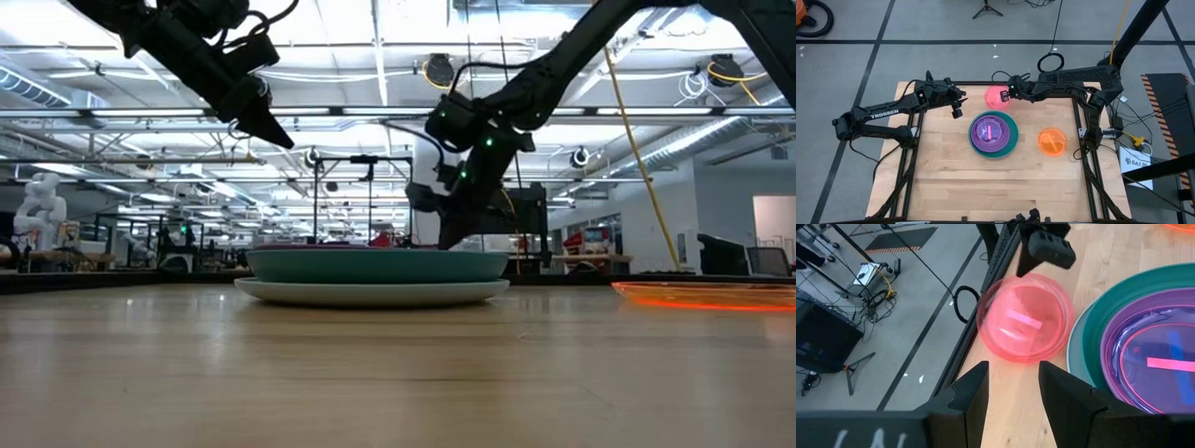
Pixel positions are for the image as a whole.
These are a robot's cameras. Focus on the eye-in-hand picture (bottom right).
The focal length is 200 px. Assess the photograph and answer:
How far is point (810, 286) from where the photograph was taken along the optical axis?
9.861 ft

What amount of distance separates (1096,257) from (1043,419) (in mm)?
321

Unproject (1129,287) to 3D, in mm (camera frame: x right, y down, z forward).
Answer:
(192, -74, 291)

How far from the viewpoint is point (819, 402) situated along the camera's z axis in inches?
72.00

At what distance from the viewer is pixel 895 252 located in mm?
3079

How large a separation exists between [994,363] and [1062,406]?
0.27 meters

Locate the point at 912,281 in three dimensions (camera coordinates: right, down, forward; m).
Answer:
(-1.040, -0.704, 2.463)

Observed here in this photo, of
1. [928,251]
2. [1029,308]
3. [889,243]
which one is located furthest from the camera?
[889,243]

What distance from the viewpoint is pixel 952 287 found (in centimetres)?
211.5

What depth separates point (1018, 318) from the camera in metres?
0.38

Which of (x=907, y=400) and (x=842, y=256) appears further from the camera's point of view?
(x=842, y=256)

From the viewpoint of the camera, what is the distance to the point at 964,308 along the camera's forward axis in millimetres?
1770

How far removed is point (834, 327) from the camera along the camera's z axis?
1973 millimetres

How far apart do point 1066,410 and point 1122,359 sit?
0.711 feet

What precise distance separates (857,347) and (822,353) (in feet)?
0.99

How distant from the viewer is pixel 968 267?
2219mm

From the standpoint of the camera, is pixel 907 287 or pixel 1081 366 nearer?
pixel 1081 366

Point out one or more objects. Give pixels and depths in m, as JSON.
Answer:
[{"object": "large teal plate", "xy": [1089, 330], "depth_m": 0.275}]
